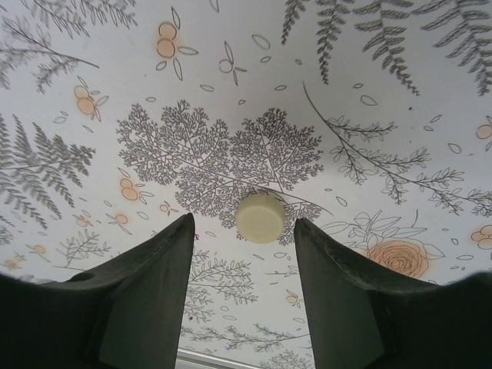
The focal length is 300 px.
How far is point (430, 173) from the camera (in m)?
0.161
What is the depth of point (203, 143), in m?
0.174
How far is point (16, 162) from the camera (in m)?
0.203
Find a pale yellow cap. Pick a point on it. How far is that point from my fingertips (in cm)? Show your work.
Where the fingertips would meet: at (243, 222), depth: about 14.9 cm
Pale yellow cap: at (260, 215), depth: about 17.9 cm
Ahead = object depth - fingertip depth = 17.9 - 14.9 = 3.0 cm
Right of the fingertips: about 0.9 cm
Down from the fingertips: about 0.0 cm
Distance = sqrt(ahead^2 + right^2 + down^2) = sqrt(3.0^2 + 0.9^2 + 0.0^2) = 3.1 cm
